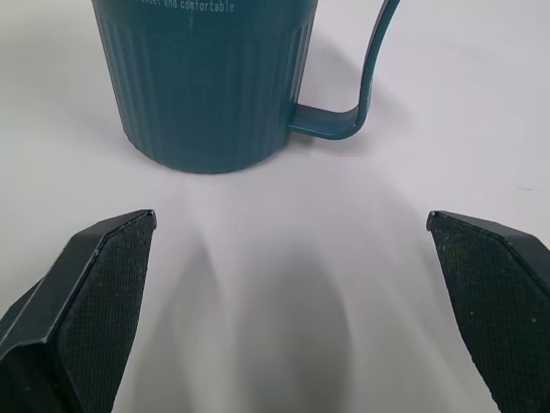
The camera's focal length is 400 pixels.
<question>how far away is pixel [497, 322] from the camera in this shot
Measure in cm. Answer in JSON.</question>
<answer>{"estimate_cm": 7.5}</answer>
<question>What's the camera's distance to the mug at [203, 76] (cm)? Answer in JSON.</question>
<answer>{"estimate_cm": 12.0}</answer>
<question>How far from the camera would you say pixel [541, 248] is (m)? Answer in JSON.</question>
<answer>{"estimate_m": 0.074}</answer>
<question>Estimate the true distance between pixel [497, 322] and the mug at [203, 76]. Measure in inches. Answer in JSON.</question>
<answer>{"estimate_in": 3.9}</answer>
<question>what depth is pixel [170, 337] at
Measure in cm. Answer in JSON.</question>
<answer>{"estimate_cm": 11.0}</answer>
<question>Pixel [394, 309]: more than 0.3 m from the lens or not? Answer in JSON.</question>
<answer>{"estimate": false}</answer>
